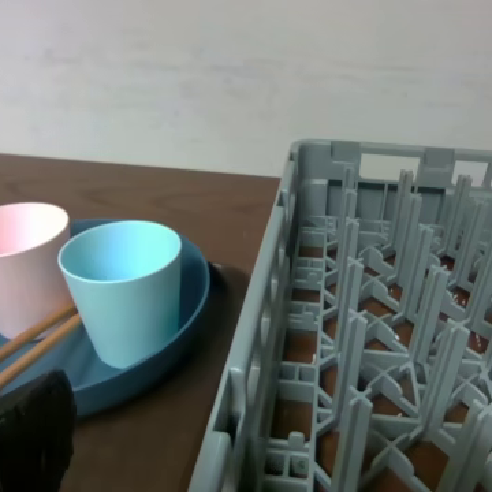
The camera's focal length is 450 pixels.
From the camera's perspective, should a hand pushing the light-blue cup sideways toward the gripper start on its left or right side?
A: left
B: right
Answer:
A: left
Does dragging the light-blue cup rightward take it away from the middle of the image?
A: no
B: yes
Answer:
A: no
